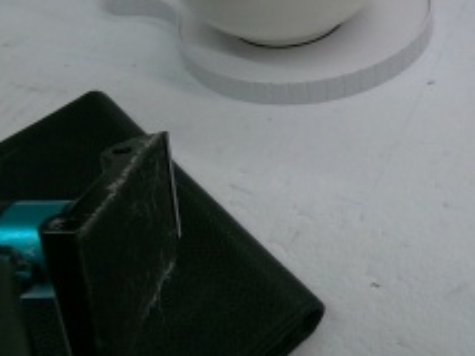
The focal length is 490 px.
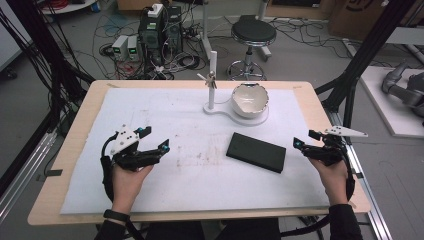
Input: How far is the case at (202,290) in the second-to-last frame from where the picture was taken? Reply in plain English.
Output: I'd estimate 18.3 cm.
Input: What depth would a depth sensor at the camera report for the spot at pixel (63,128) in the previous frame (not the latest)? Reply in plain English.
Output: I'd say 26.6 cm.
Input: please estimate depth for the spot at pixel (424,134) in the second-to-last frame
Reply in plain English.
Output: Approximately 23.7 cm.
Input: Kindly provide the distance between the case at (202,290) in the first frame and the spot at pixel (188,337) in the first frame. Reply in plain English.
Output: roughly 1.8 cm
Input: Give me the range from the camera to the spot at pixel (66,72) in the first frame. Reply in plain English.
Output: It's roughly 34.2 cm from the lens.
